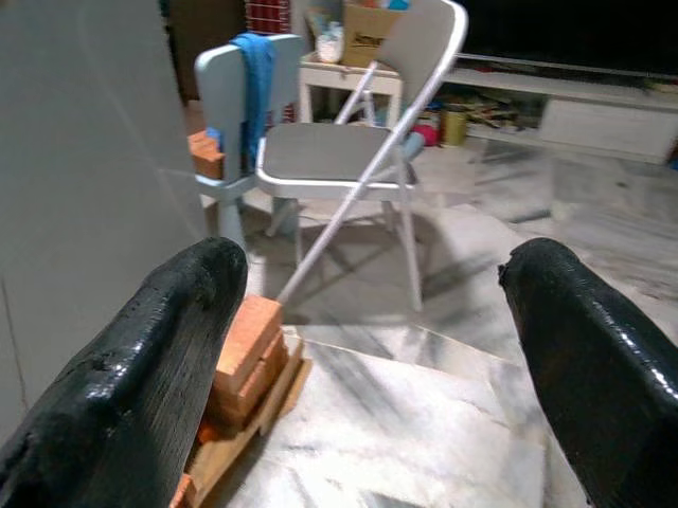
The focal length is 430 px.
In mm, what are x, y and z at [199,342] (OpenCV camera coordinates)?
(-25, 17, 77)

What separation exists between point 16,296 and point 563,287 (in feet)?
1.620

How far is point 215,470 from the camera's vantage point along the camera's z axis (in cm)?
81.7

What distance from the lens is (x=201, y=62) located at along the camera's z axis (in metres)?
0.914

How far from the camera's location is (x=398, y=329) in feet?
3.667

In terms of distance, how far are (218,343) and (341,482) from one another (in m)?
0.855

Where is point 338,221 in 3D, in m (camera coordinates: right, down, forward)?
(0.000, -0.056, 0.969)

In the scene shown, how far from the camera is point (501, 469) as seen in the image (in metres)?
0.848

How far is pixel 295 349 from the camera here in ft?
3.306

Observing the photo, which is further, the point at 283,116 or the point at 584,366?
the point at 283,116

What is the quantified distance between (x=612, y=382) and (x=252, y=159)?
114.1cm

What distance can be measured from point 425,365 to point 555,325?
100.4cm

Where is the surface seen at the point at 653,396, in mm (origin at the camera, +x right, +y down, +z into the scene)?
(43, 20, 58)

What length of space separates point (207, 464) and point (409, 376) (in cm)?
47.1

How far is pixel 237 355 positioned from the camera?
82.6 cm

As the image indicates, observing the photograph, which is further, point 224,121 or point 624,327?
point 224,121

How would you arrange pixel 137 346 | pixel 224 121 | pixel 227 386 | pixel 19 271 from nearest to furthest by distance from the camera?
pixel 137 346, pixel 19 271, pixel 227 386, pixel 224 121

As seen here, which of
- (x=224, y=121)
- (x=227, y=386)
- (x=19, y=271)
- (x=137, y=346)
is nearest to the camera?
(x=137, y=346)

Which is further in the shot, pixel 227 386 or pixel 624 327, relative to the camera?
pixel 227 386

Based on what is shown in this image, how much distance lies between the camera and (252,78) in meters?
1.014

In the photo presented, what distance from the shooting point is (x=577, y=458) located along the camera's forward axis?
0.250 feet

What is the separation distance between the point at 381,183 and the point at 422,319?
0.407 m

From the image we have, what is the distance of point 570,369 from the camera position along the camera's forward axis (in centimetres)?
7.6
